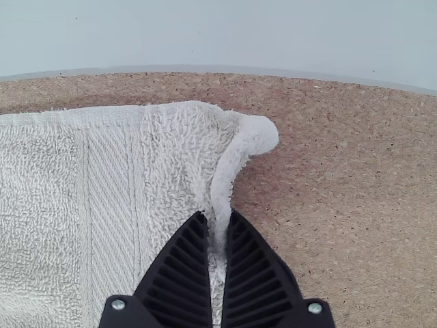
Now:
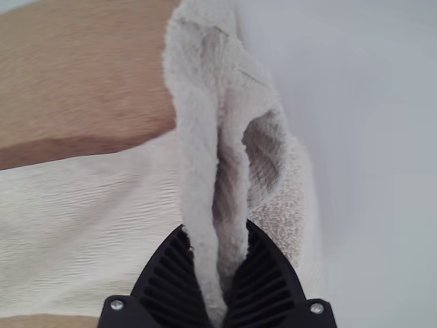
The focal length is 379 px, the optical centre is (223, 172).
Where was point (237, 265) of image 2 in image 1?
moved
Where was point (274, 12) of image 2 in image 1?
out of view
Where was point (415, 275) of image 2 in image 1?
out of view
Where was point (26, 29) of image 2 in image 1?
[303, 151]
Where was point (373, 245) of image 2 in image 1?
out of view
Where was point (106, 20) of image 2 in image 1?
out of view
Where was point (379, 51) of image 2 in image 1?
out of view
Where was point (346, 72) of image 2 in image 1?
out of view
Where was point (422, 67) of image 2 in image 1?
out of view
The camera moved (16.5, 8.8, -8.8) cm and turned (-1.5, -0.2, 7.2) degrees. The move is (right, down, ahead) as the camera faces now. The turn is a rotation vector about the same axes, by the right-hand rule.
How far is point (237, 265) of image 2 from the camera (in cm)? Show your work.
In image 1: it moved, so can't triangulate
Estimated depth ≈ 12.2 cm
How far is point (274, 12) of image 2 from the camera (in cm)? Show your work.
In image 1: out of view, so can't triangulate
Estimated depth ≈ 21.2 cm
